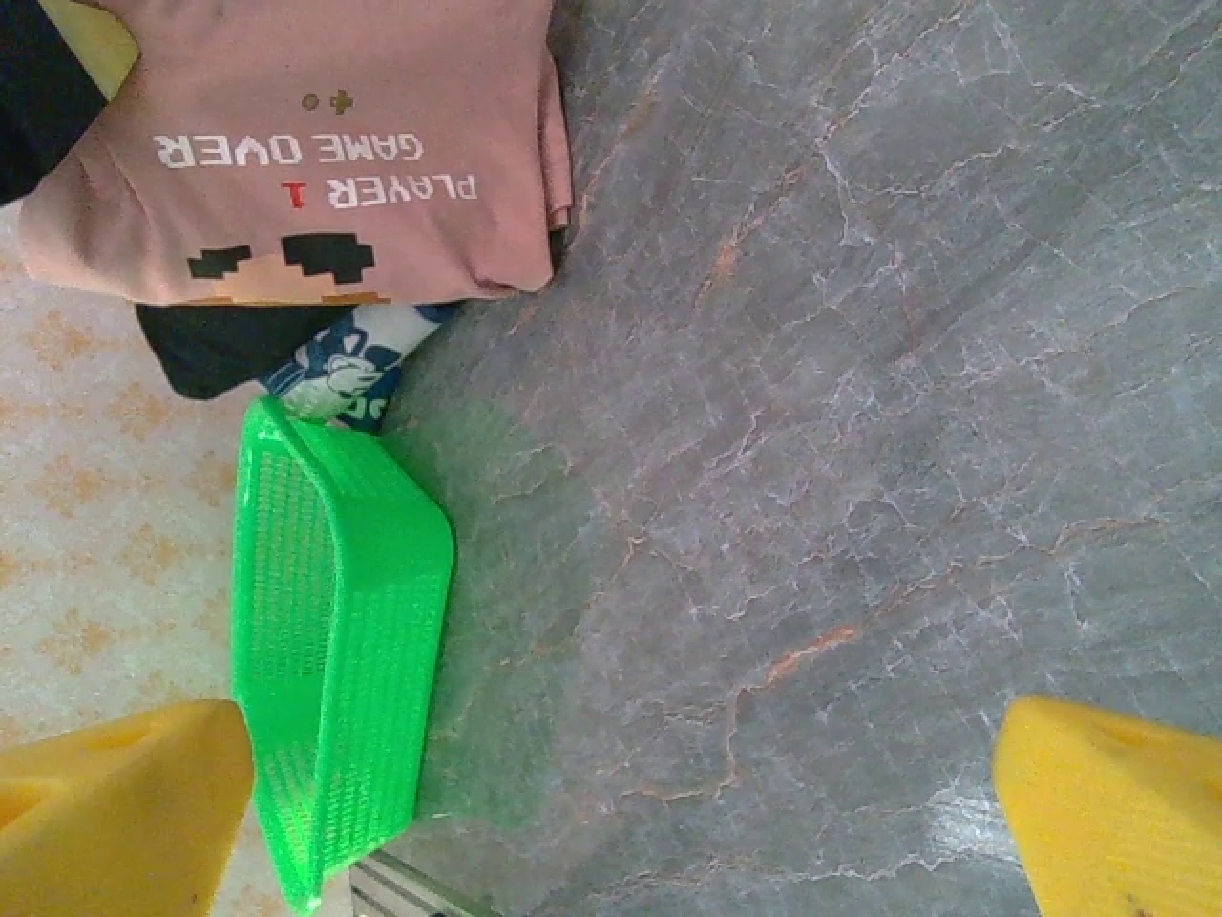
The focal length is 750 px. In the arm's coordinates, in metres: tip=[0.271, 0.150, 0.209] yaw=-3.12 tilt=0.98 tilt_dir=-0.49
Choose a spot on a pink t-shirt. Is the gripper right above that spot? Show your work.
Pink t-shirt: pixel (327, 155)
Spot straight below the gripper: (1159, 563)
Gap right in the image ≈ -0.296 m
Gap up in the image ≈ 0.168 m
Image right, in the arm's axes = (cos(yaw), sin(yaw)) = (cos(-3.12), sin(-3.12)) = (-1.000, -0.022)
Image up, in the arm's axes = (-sin(yaw), cos(yaw)) = (0.022, -1.000)
Move = gap right * image right + gap up * image up = -0.296 * (-1.000, -0.022) + 0.168 * (0.022, -1.000) = (0.300, -0.161) m
Target = tip + move = (0.271, 0.150) + (0.300, -0.161) = (0.571, -0.011) m
Length of the move = sqrt(0.300^2 + (-0.161)^2) = 0.340 m
Lined up (within 0.02 m)? 0.340 >= 0.02, so no
